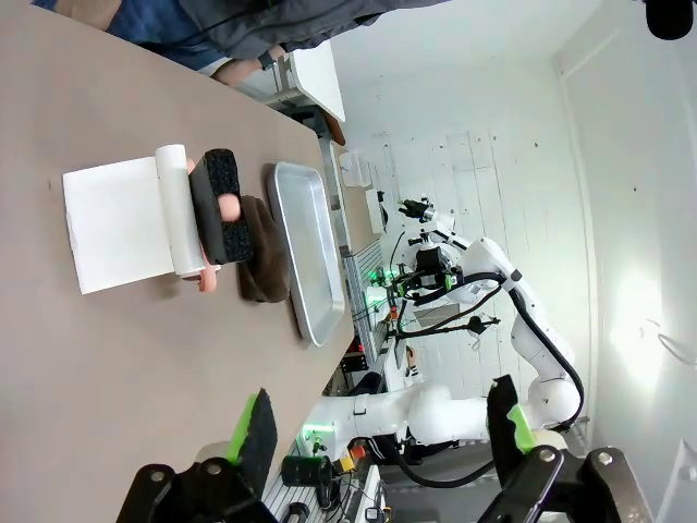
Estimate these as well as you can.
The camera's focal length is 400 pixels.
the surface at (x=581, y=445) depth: 11.1ft.
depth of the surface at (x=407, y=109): 11.6ft.
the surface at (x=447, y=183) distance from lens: 11.7ft.
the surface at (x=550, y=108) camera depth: 10.4ft.
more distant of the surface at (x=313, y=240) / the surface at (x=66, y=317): The surface at (x=313, y=240).
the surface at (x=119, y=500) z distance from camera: 0.8ft.
